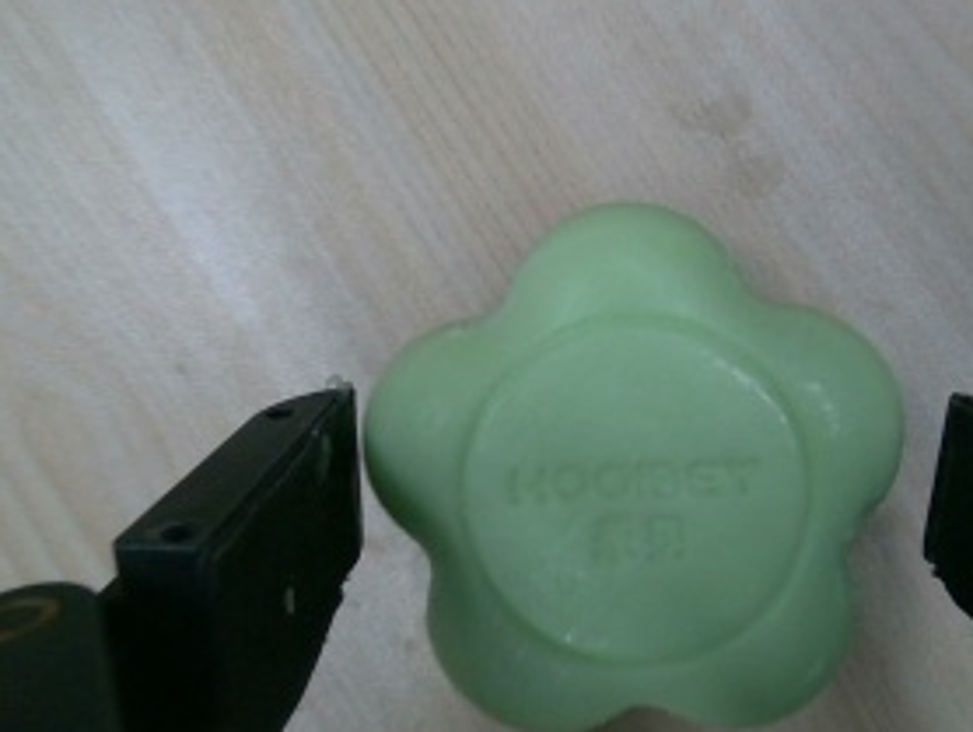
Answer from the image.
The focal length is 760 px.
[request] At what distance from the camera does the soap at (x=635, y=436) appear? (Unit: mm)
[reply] approximately 83 mm
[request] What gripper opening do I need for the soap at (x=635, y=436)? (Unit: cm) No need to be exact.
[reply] approximately 6 cm
